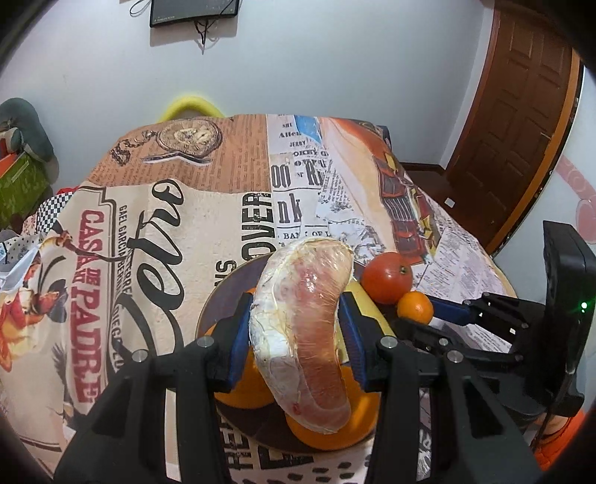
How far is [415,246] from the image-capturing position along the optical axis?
0.948 ft

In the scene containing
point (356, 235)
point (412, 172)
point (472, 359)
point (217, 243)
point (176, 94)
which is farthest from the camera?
point (412, 172)

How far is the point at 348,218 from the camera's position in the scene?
12.37 inches

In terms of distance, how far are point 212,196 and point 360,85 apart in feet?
4.146

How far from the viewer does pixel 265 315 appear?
95 millimetres

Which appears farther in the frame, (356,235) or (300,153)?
(300,153)

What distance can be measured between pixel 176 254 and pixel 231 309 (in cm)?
10.2

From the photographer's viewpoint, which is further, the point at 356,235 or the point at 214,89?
the point at 214,89

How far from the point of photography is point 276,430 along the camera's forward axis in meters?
0.123

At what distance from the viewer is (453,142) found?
1597 mm

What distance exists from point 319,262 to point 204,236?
0.188 metres

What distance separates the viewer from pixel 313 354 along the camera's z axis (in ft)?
0.303

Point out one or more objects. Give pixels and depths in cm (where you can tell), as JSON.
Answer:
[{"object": "dark plate", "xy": [220, 294], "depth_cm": 19.0}, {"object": "wooden door", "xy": [522, 112]}, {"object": "plastic-wrapped pomelo wedge", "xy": [304, 320], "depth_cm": 10.0}, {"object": "newspaper-print cloth", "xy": [179, 231], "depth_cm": 24.9}]

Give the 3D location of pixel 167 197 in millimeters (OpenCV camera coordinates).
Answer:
(-172, -56, 260)

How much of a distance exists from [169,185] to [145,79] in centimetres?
97.4

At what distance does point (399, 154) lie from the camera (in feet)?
5.321

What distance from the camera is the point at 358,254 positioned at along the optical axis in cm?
26.8

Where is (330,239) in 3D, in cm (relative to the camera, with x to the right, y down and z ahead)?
(1.8, 0.0, 12.9)
